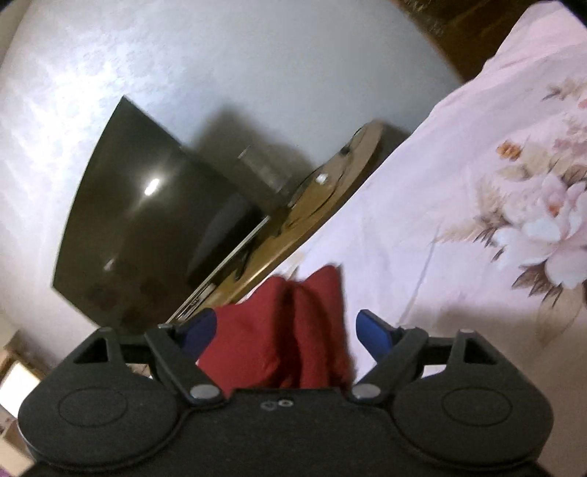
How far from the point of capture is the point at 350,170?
83.0 cm

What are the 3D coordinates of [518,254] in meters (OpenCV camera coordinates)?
(0.161, 0.003, 0.138)

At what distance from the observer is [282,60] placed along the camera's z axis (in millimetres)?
921

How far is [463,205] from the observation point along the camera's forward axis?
212 mm

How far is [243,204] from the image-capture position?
932 mm

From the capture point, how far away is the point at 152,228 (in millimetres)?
959

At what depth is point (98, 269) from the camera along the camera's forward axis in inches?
41.20

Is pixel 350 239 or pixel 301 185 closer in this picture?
pixel 350 239

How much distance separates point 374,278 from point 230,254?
0.804 m

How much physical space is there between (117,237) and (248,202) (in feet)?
1.874

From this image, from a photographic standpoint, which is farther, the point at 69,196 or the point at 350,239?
the point at 69,196

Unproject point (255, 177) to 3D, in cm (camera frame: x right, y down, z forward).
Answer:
(-11.3, -27.1, 101.2)

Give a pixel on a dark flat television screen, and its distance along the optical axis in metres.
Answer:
(147, 220), 0.943 metres

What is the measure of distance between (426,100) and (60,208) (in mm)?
2006

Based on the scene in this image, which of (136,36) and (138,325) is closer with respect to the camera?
(136,36)

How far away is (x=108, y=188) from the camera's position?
0.864 m

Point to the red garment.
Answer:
(294, 330)

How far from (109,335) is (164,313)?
4.056 ft

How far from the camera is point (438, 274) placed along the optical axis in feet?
0.652
